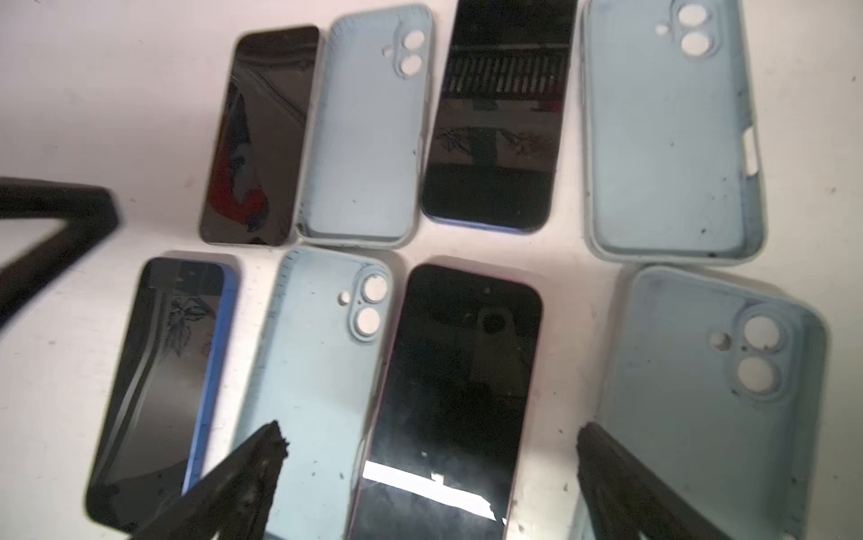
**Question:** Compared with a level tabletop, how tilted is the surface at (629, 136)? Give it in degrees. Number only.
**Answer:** 1

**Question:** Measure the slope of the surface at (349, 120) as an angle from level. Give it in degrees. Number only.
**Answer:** 1

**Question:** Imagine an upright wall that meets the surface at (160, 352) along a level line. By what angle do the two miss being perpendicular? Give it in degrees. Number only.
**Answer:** 1

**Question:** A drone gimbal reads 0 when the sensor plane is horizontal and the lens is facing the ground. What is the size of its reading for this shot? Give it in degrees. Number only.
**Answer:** 15

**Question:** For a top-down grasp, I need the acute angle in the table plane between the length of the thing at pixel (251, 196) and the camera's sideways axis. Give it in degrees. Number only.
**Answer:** 85

